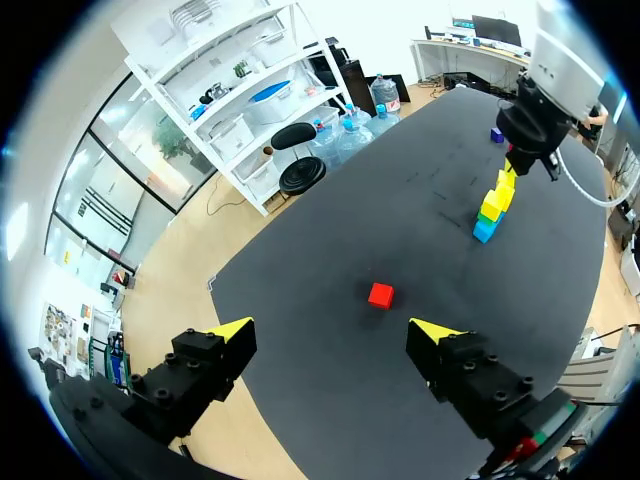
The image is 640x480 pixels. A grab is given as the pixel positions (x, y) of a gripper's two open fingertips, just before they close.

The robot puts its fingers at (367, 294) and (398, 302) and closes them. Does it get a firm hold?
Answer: Yes

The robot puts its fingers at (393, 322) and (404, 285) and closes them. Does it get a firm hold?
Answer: No

